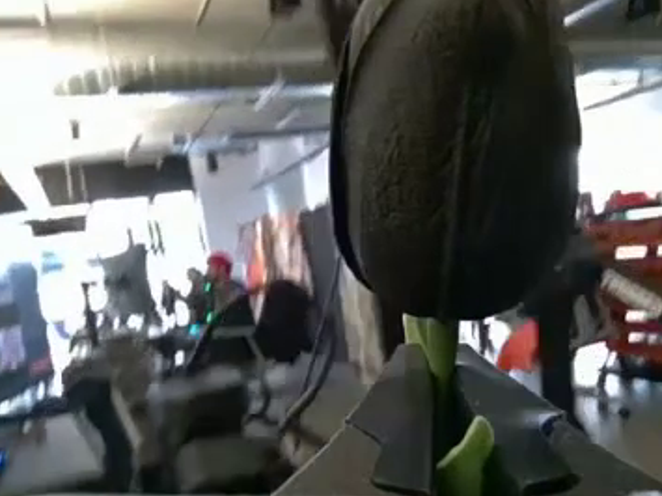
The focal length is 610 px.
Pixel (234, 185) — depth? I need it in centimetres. 527.4 centimetres
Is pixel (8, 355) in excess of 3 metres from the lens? Nope
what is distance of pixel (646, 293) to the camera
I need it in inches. 29.0 inches
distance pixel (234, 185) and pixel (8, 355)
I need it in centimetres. 391.0 centimetres
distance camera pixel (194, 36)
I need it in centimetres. 436.3 centimetres
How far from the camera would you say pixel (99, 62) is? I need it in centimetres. 426.6 centimetres
